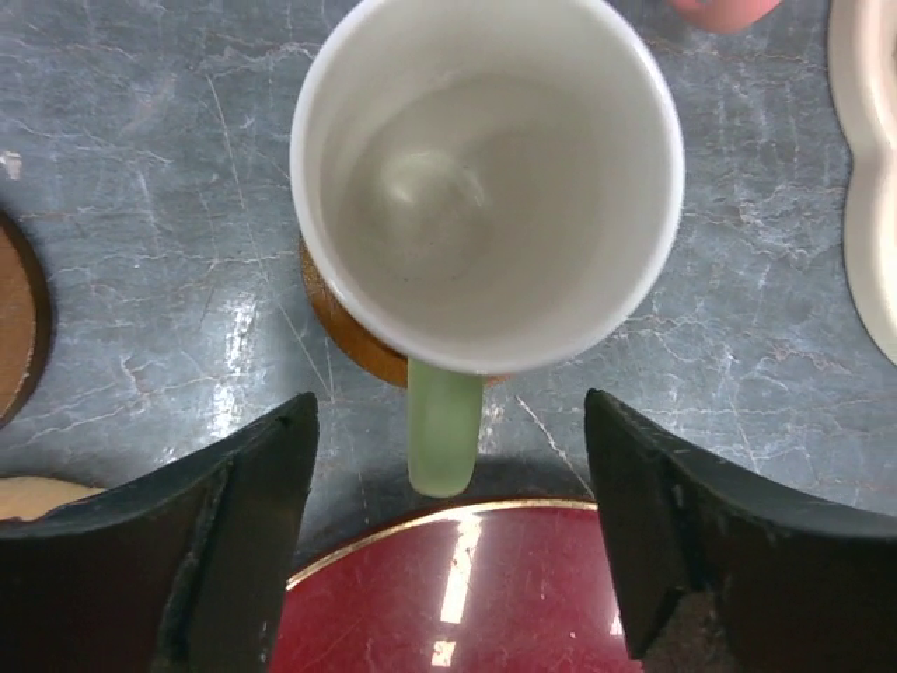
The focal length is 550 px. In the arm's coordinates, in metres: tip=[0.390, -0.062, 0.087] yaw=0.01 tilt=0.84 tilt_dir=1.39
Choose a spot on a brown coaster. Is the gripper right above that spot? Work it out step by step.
Brown coaster: pixel (25, 318)
Spot straight below the gripper: (449, 410)
Offset right in the picture ~ -0.132 m
Offset up in the picture ~ 0.024 m
Picture right, in the arm's axes = (cos(yaw), sin(yaw)) = (cos(0.01), sin(0.01)) = (1.000, 0.010)
Picture up, in the arm's axes = (-sin(yaw), cos(yaw)) = (-0.010, 1.000)
Move = offset right * picture right + offset up * picture up = -0.132 * (1.000, 0.010) + 0.024 * (-0.010, 1.000) = (-0.132, 0.023) m
Target = tip + move = (0.390, -0.062) + (-0.132, 0.023) = (0.258, -0.039) m
Length of the move = sqrt((-0.132)**2 + 0.023**2) = 0.134 m
Lined up (within 0.02 m)? 0.134 >= 0.02, so no
